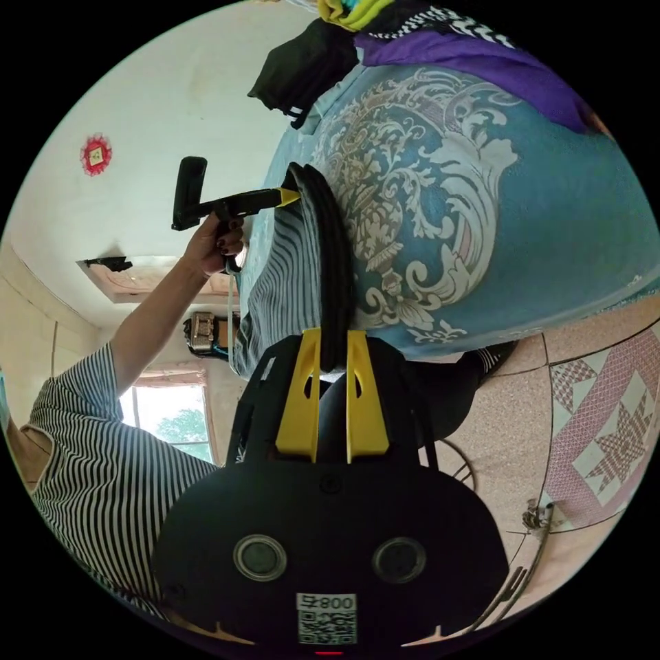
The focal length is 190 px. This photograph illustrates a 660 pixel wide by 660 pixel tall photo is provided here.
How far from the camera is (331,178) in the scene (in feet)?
0.89

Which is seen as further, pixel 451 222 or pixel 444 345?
pixel 444 345

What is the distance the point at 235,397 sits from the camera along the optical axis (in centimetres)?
340.5

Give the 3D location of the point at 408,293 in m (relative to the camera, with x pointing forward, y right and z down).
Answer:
(0.162, 0.067, -0.037)

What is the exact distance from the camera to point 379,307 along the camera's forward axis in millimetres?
191

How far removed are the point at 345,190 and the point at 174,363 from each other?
4.14 m

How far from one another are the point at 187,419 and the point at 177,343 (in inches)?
59.79

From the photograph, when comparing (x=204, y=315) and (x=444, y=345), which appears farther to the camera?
(x=204, y=315)

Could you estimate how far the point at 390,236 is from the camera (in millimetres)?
167

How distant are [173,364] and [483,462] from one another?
171.70 inches

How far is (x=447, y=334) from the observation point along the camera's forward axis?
174 mm

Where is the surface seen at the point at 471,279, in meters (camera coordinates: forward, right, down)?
(0.118, 0.102, -0.041)

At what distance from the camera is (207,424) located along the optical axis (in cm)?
305.2

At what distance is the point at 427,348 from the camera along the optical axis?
22.3 centimetres

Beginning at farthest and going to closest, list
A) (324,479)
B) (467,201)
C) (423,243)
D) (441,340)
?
(441,340) > (423,243) > (467,201) > (324,479)

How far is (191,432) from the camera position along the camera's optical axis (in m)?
2.95

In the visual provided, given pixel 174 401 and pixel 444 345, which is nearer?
pixel 444 345

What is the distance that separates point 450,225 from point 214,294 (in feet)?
9.99

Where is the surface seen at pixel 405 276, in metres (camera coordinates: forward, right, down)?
(0.158, 0.064, -0.051)

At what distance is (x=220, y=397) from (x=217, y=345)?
120.8 centimetres

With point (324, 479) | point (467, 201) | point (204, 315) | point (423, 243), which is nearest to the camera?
point (324, 479)

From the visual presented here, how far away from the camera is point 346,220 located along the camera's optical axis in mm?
231

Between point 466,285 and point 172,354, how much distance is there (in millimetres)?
4283
